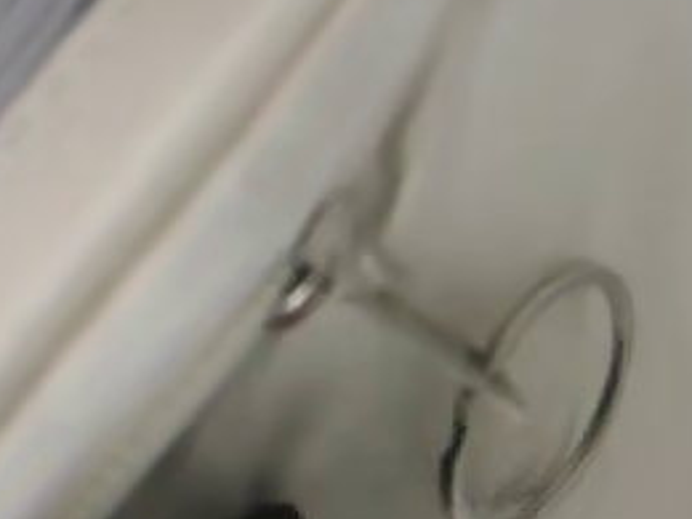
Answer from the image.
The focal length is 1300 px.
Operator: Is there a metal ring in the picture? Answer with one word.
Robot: Yes
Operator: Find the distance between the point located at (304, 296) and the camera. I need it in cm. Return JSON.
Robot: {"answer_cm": 10.6}
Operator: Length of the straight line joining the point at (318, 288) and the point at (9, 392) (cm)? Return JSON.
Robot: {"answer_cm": 2.5}
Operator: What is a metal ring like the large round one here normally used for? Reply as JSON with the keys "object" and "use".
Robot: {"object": "metal ring", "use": "holding or linking things together, or giving a finger something to pull"}
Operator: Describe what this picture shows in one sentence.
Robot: A blurry close-up shows a large silver ring and a smaller metal loop with a thin piece between them, against a pale surface beside a diagonal off-white edge.
